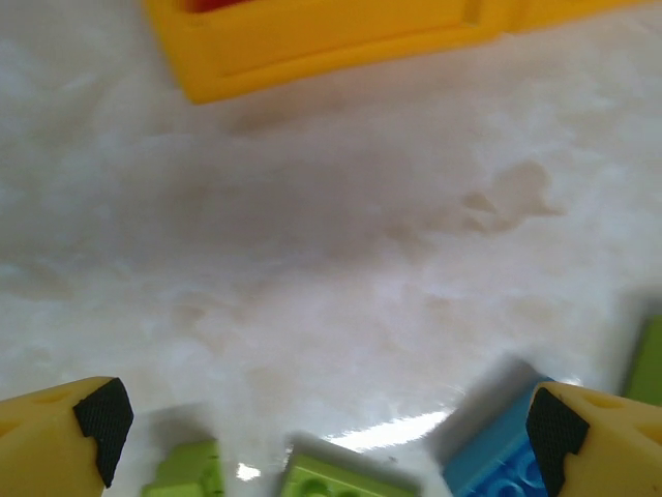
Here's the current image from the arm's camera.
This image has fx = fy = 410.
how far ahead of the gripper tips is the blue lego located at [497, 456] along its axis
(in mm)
Approx. 42 millimetres

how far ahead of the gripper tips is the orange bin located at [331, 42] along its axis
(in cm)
Approx. 8.8 centimetres

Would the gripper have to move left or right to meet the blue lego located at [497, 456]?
Right

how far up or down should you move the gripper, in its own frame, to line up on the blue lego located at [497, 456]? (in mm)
Down 74 millimetres

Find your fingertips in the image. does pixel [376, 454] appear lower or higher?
Lower

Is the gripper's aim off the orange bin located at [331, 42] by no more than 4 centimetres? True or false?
False

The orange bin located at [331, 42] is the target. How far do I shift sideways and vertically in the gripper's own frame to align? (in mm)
Right 1 millimetre; up 75 millimetres

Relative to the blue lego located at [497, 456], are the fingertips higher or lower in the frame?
Higher

